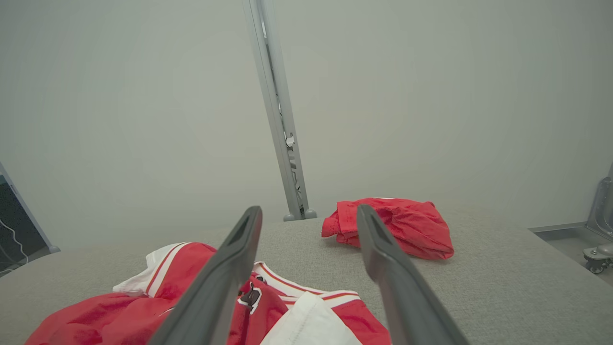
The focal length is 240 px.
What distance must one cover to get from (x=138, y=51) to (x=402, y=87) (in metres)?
0.733

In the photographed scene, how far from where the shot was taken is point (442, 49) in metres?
0.608

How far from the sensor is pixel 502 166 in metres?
0.709

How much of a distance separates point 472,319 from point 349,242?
16.3cm

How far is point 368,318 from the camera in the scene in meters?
0.228

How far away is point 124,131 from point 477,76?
1035 millimetres

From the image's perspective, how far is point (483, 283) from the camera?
260 mm

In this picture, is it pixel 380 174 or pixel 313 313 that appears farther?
pixel 380 174

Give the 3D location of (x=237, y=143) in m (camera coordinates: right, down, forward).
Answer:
(-0.209, -0.147, 0.713)

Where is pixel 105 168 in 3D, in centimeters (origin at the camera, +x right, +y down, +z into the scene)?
(-65.3, -7.7, 74.8)

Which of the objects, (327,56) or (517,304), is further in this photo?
(327,56)

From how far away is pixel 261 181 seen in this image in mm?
752

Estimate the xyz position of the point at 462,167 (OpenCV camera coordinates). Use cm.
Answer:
(48.1, -7.7, 71.7)

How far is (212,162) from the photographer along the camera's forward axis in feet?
2.407

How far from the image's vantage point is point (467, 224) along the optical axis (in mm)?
384

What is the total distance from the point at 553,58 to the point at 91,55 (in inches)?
50.25

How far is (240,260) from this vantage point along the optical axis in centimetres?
8.4

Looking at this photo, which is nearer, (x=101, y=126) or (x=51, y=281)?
(x=51, y=281)

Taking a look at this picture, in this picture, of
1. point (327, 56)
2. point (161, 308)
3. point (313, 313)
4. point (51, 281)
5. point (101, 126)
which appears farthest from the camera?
point (101, 126)

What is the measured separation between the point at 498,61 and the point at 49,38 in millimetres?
1246

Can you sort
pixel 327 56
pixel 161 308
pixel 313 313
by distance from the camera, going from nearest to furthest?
1. pixel 313 313
2. pixel 161 308
3. pixel 327 56

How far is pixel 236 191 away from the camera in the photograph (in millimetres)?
766

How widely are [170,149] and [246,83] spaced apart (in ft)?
1.030
